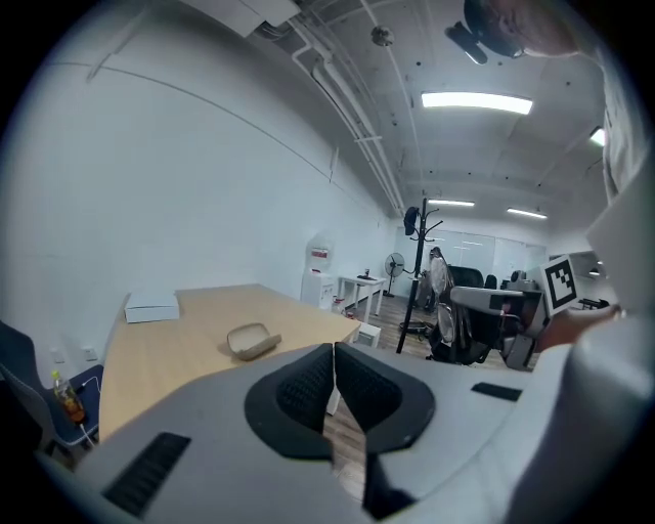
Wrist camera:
What's nearer the camera in this picture, the spot at pixel <325, 226> or the spot at pixel <351, 182>? -> The spot at pixel <325, 226>
Could you check if the spot at pixel <296, 312> is closer to the camera than 1 m? -> Yes
For this image, determine the depth of the spot at pixel <298, 279>. -> Around 1.81 m
What is the depth value of the spot at pixel <452, 157>? -> Around 2.62 m
Distance of the spot at pixel <397, 165> relative to the spot at pixel <298, 279>? -> Around 3.51 m
Guess how far the spot at pixel <235, 248> is from the lens. -> Around 1.13 m
Could you tell me how far apart the spot at pixel <325, 226> and the spot at pixel <452, 157> really are? -> Around 3.58 m
How far away from the viewer does the spot at pixel <397, 165> sit? -> Around 3.17 m
